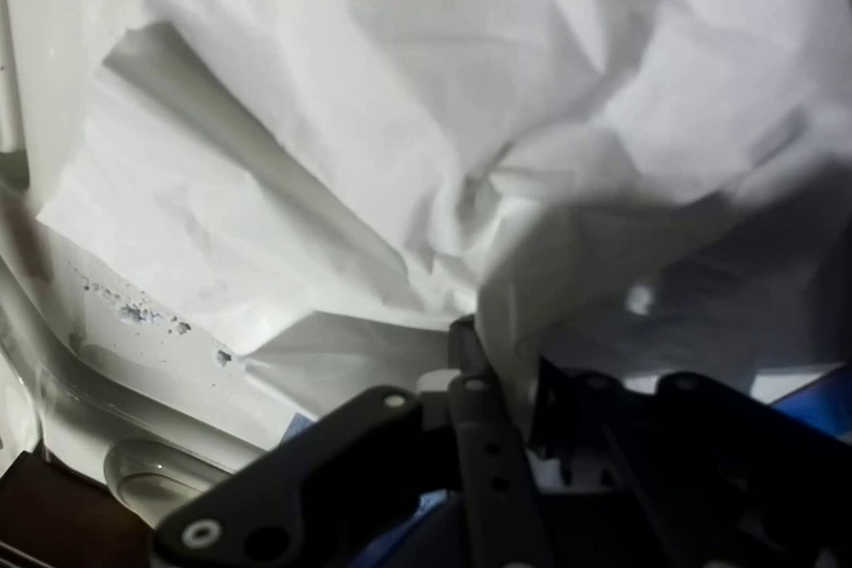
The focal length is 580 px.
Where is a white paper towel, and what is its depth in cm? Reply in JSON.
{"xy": [395, 164], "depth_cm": 13.5}
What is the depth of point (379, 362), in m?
0.184
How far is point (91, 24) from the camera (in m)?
0.135
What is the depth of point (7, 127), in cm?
18.9
